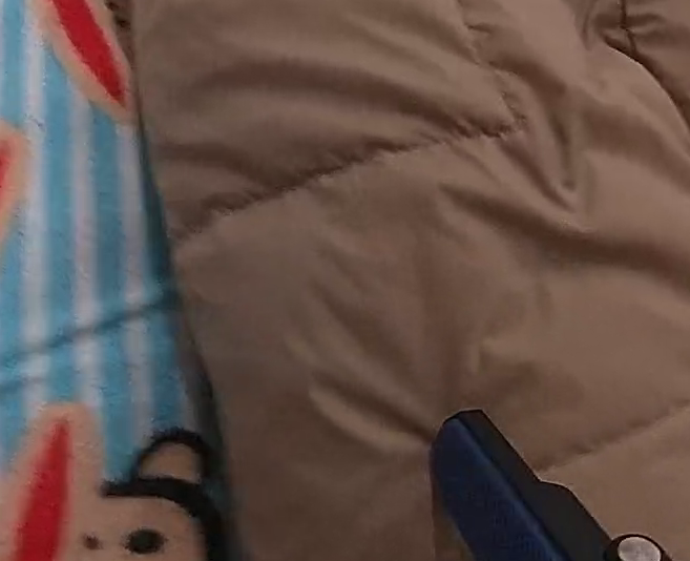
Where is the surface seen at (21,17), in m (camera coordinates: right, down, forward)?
(-0.103, -0.087, 0.178)

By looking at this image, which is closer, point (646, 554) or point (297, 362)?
point (646, 554)

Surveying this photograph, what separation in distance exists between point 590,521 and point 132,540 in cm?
13.0

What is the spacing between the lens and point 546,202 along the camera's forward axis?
0.13 metres

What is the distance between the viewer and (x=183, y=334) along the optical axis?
18.2 cm

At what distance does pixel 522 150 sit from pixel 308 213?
4.9 cm

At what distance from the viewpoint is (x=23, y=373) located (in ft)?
0.53

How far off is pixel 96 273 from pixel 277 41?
8.6 cm

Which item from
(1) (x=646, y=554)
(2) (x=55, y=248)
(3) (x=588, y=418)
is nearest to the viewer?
(1) (x=646, y=554)

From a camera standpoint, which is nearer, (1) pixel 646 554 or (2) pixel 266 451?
(1) pixel 646 554

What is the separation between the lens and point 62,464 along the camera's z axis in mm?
160

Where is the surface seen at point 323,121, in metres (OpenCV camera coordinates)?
(-0.004, -0.034, 0.137)

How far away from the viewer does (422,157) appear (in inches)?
5.18

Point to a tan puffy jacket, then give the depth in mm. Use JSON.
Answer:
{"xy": [448, 160], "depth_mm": 131}

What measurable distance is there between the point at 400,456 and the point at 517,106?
0.252 ft

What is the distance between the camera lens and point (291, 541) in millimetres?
142

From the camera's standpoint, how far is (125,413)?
17.0cm

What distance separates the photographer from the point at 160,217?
0.19 metres
